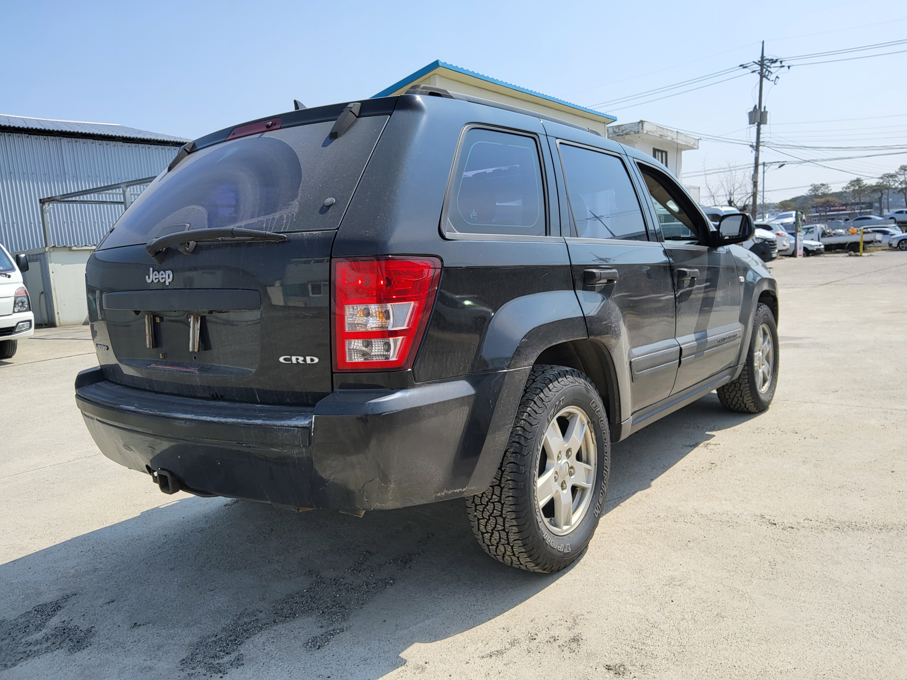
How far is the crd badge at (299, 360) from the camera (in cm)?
187.6
